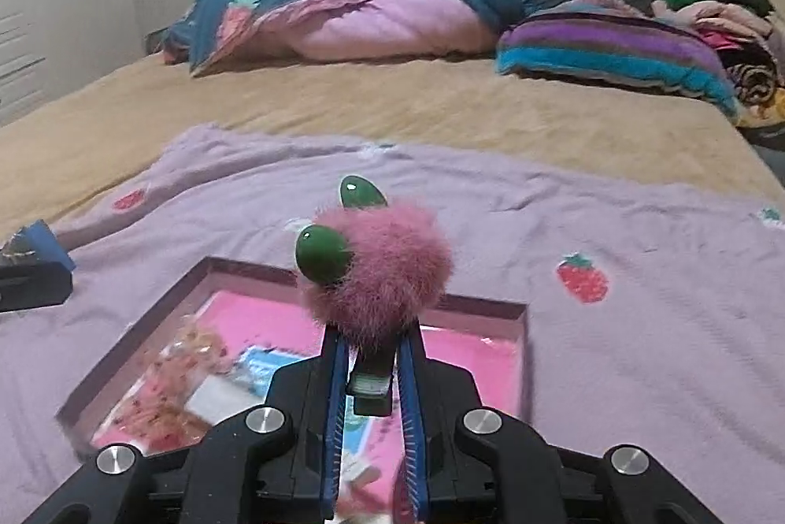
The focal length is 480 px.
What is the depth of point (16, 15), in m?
1.792
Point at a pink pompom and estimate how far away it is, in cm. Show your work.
Location: (399, 271)
Edge pixels: (370, 208), (381, 343)
Apparent size = √((381 - 370)² + (343 - 208)²) = 135 px
True size ≈ 3.3 cm
Distance = focal length × true size / apparent size = 480 × 3.3 / 135 = 11.7 cm
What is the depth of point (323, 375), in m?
0.094
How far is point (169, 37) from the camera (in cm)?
150.9
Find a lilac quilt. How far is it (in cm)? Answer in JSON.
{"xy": [710, 331], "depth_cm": 34.8}
